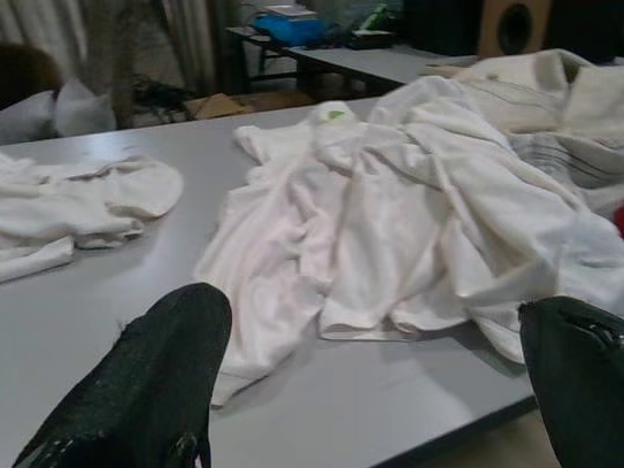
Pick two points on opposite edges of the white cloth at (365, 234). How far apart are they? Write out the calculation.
Physical size ≈ 27.6 cm
Opposite edges: (201, 259), (585, 202)
Size in pixels = √((585 - 201)² + (259 - 202)²) = 388 px
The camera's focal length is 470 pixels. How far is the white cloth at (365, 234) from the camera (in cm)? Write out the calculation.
Depth = focal length × physical size / size in pixels = 470 × 27.6 / 388 = 33.4 cm
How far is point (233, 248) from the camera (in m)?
0.366
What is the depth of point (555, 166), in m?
0.366
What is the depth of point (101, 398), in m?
0.062
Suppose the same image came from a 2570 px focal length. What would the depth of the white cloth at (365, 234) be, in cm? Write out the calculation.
Depth = focal length × physical size / size in pixels = 2570 × 27.6 / 388 = 182.8 cm
